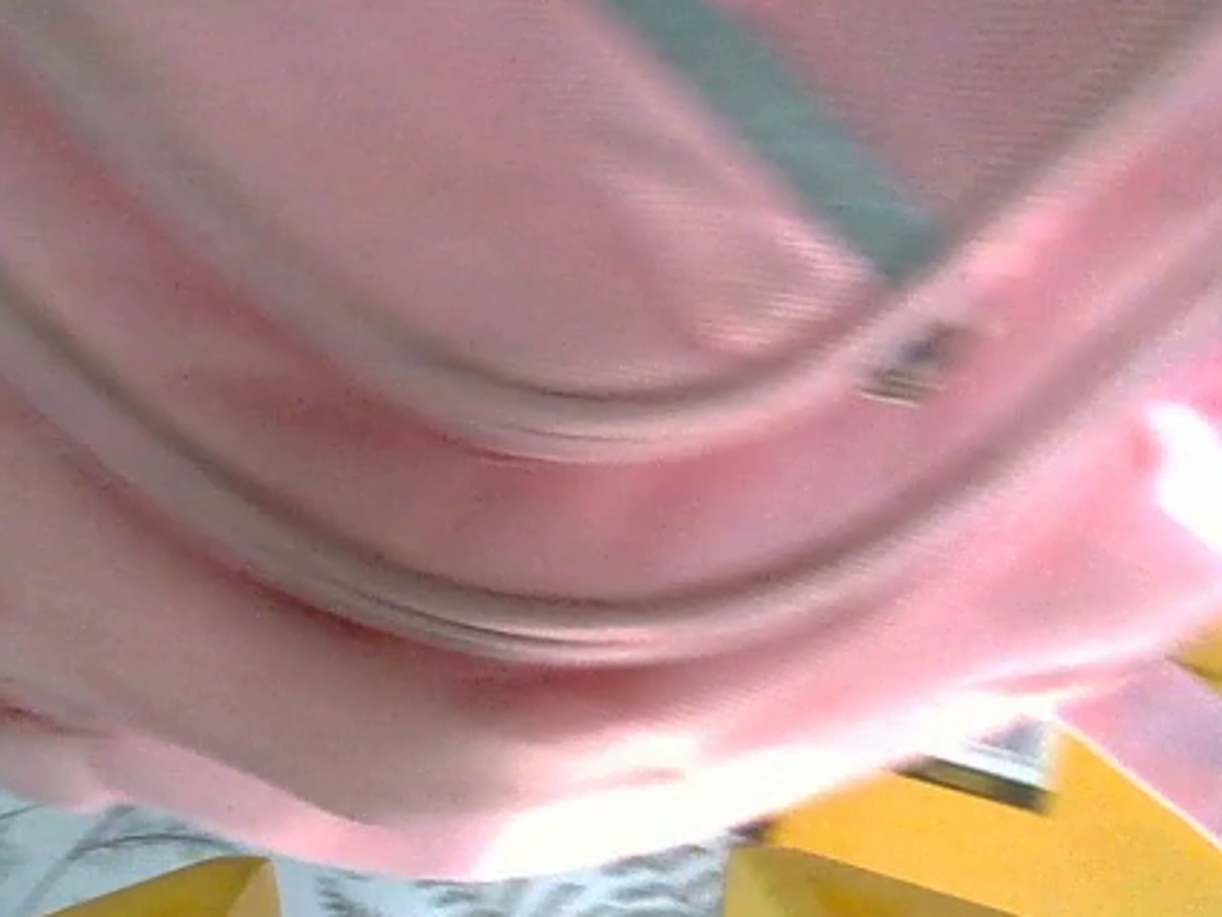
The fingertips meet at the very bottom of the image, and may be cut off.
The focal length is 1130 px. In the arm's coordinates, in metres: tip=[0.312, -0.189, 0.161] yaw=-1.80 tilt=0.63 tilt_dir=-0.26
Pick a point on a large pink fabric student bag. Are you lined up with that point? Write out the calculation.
Large pink fabric student bag: pixel (376, 333)
Spot straight below the gripper: (488, 821)
Offset right in the picture: about -0.014 m
Offset up in the picture: about 0.064 m
Picture right, in the arm's axes = (cos(yaw), sin(yaw)) = (cos(-1.80), sin(-1.80)) = (-0.227, -0.974)
Picture up, in the arm's axes = (-sin(yaw), cos(yaw)) = (0.974, -0.227)
Move = offset right * picture right + offset up * picture up = -0.014 * (-0.227, -0.974) + 0.064 * (0.974, -0.227) = (0.066, -0.001) m
Target = tip + move = (0.312, -0.189) + (0.066, -0.001) = (0.378, -0.190) m
Distance to move = sqrt(0.066^2 + (-0.001)^2) = 0.066 m
Lined up (within 0.02 m)? 0.066 >= 0.02, so no
